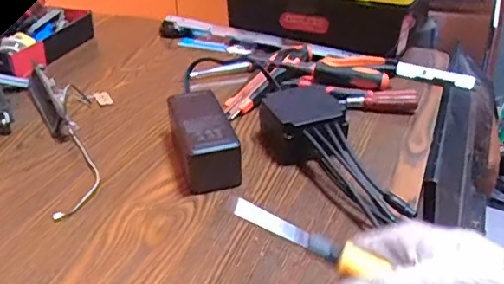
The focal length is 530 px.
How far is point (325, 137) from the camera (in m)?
0.502
